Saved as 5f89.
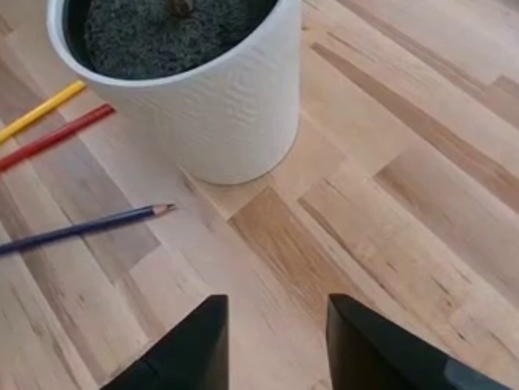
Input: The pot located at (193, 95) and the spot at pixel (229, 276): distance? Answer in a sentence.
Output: As the crow flies, the pot located at (193, 95) to the spot at pixel (229, 276) is 13.6 centimetres.
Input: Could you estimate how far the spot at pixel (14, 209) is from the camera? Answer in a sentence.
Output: The range from the camera to the spot at pixel (14, 209) is 38.5 centimetres.
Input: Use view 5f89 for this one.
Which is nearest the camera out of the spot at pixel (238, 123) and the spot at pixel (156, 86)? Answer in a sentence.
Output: For the spot at pixel (238, 123) versus the spot at pixel (156, 86), closer to the camera is the spot at pixel (156, 86).
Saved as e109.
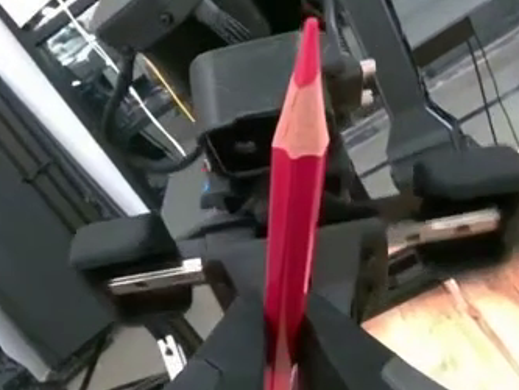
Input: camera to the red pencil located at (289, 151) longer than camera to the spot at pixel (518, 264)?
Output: Nope
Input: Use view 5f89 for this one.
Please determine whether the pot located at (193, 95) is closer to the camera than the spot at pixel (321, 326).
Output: Yep
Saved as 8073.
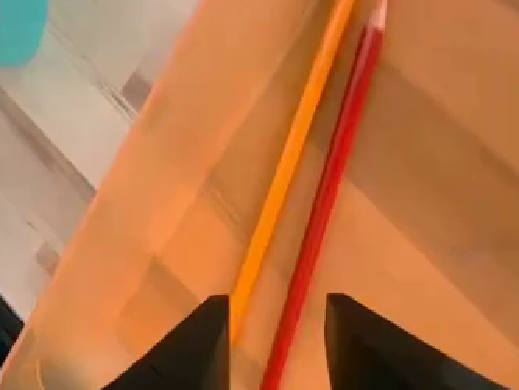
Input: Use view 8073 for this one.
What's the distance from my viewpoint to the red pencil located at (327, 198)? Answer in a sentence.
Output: The estimated depth of the red pencil located at (327, 198) from the camera is 20.1 centimetres.
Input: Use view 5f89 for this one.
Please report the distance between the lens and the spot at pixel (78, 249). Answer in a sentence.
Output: The spot at pixel (78, 249) appears at a camera distance of 35.9 centimetres.
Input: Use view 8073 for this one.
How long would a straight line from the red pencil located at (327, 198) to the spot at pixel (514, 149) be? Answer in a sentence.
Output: The segment joining the red pencil located at (327, 198) and the spot at pixel (514, 149) has a length of 6.7 centimetres.
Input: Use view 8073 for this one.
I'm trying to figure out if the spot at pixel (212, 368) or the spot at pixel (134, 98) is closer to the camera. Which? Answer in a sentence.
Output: Of the spot at pixel (212, 368) and the spot at pixel (134, 98), the one in front from the camera's view is the spot at pixel (212, 368).
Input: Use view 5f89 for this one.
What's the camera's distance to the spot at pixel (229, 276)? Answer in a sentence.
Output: The picture puts the spot at pixel (229, 276) at a depth of 32.8 centimetres.
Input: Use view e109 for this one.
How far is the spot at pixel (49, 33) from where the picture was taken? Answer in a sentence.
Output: From the lens, the spot at pixel (49, 33) is about 359.1 centimetres away.
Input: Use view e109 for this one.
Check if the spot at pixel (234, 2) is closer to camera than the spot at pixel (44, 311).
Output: Yep
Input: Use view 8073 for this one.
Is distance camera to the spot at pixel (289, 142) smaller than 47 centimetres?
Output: Yep
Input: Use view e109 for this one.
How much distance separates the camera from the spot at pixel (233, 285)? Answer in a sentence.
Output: The spot at pixel (233, 285) sits 19.0 centimetres from the camera.
